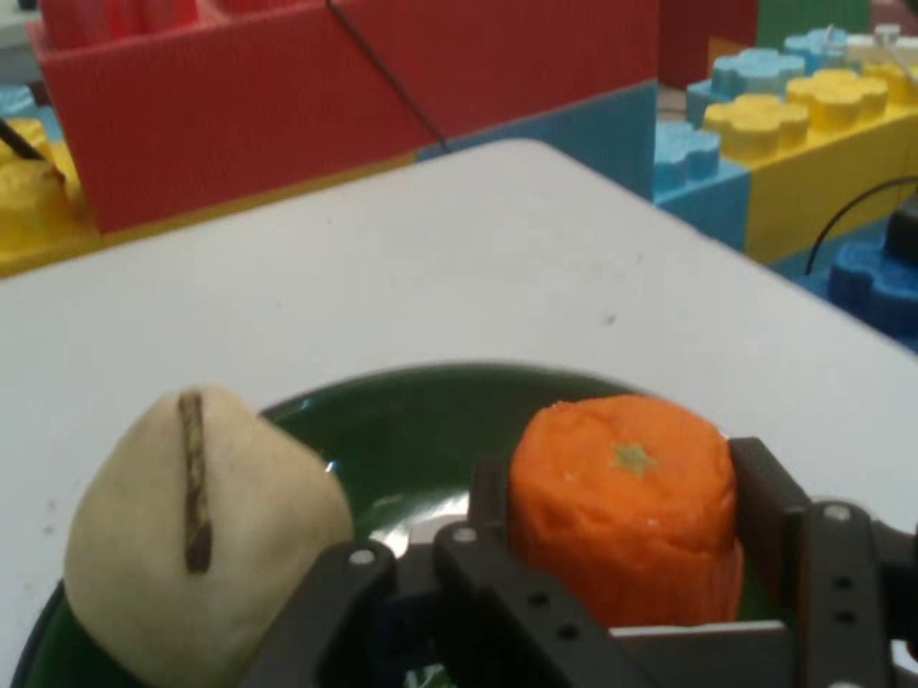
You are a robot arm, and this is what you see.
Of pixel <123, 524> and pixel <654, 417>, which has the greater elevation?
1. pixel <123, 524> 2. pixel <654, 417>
2
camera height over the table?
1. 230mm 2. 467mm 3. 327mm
1
